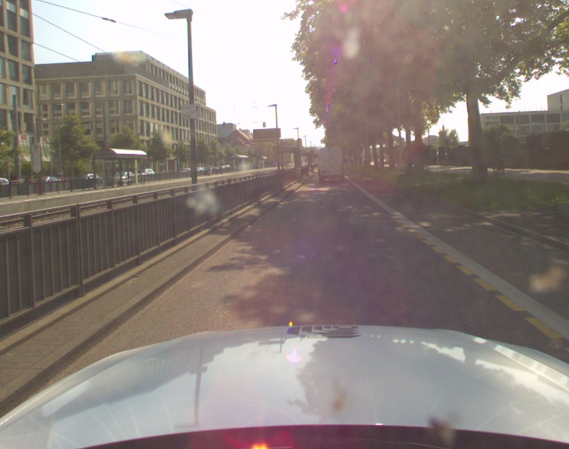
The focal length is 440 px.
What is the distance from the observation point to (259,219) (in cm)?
1207

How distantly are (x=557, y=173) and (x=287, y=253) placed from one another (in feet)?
77.4

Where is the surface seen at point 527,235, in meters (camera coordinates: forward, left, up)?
(8.35, -4.79, -0.21)

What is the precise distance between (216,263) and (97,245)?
6.54 ft

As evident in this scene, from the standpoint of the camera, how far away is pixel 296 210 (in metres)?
14.0

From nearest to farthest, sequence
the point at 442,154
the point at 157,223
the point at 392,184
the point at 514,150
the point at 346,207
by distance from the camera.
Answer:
1. the point at 157,223
2. the point at 346,207
3. the point at 392,184
4. the point at 514,150
5. the point at 442,154

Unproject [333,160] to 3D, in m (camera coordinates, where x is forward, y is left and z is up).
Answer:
(31.40, -3.66, 4.66)

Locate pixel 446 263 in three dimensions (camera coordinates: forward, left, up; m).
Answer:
(6.40, -2.39, -0.55)

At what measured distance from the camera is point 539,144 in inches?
1234

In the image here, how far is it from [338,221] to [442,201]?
4.97 meters

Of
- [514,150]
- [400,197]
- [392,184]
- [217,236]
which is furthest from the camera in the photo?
[514,150]

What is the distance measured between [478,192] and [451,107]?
38.5 m

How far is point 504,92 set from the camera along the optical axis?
31422 millimetres

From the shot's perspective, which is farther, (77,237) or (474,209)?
(474,209)

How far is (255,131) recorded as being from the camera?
26.1m

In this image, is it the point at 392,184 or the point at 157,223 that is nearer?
the point at 157,223

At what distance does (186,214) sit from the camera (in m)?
8.26

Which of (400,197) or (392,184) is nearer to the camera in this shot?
(400,197)

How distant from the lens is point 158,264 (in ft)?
21.3

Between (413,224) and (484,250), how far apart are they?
3065mm

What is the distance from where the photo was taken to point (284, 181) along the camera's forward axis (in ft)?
82.7

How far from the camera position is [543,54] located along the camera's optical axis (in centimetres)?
2058

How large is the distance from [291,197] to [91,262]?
15.5 metres
